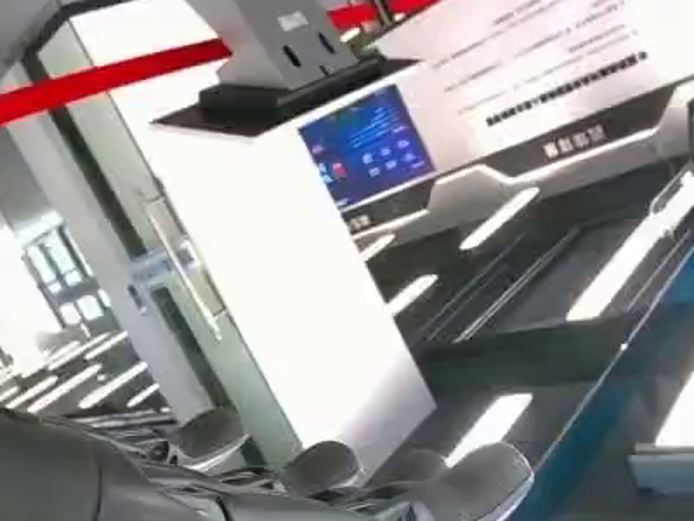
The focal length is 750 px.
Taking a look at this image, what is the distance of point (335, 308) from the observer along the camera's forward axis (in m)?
4.085

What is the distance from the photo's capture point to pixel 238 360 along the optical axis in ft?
12.141

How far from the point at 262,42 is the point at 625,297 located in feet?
12.266

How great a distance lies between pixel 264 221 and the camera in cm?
383.9

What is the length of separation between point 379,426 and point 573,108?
514.1cm

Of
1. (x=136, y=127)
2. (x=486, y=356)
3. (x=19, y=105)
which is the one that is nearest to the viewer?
(x=19, y=105)

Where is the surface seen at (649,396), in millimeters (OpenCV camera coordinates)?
(1413, 639, 3507)

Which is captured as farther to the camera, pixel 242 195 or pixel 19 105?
pixel 242 195

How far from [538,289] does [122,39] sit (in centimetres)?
416.8

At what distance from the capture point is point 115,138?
3544 mm

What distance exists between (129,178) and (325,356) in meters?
1.342

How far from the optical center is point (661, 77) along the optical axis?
7354 mm

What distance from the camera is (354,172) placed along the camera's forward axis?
9645 mm

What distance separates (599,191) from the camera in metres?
7.884

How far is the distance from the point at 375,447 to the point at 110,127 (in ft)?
7.056

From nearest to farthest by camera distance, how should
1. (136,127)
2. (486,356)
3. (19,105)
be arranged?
(19,105), (136,127), (486,356)

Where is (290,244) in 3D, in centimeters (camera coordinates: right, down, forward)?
(-29.8, -8.4, 394.1)

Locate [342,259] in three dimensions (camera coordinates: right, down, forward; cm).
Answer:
(-2.8, -0.2, 422.5)

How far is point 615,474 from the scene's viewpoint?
9.845 ft

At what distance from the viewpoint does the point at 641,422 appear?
3.407m

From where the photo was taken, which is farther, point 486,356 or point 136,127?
point 486,356

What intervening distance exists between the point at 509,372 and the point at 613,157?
4.096 m
